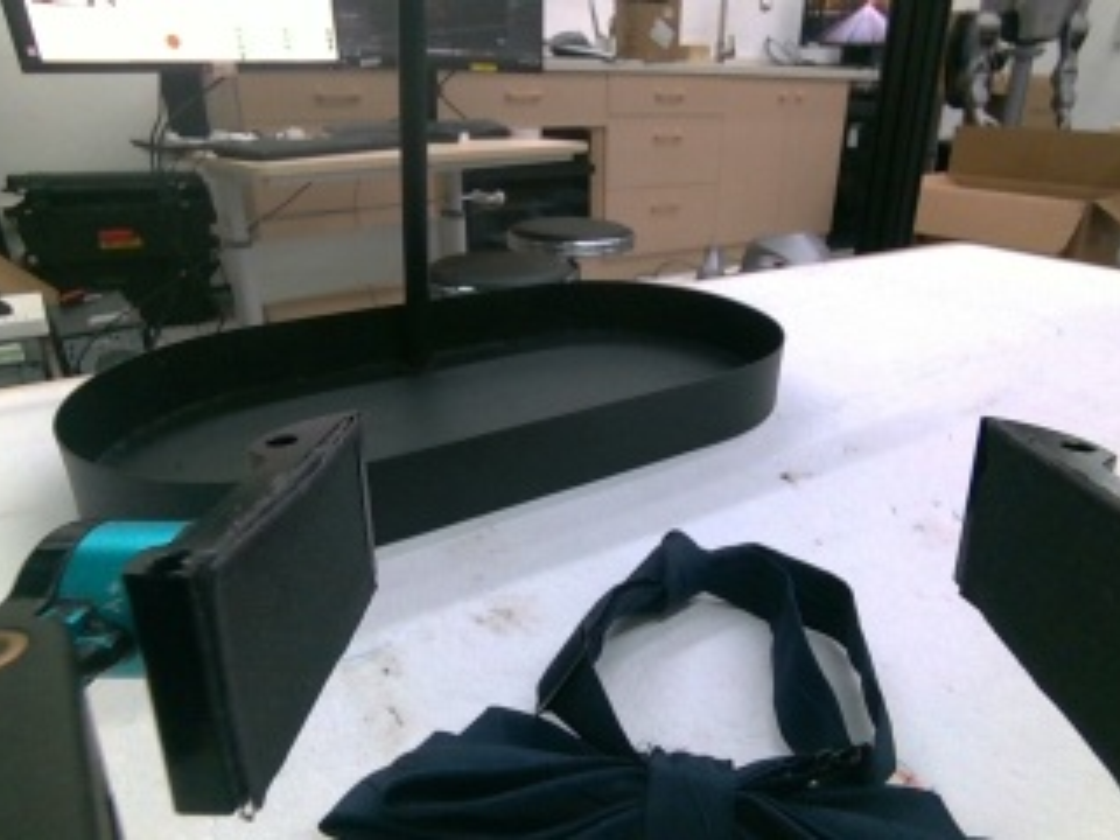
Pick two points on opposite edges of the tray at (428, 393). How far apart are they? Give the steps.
Actual size ≈ 25.8 cm
Edges: (67, 472), (777, 367)
Apparent size = √((777 − 67)² + (472 − 367)²) = 718 px
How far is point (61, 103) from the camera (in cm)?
250.7
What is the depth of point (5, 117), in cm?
244.0
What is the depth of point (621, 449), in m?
0.286
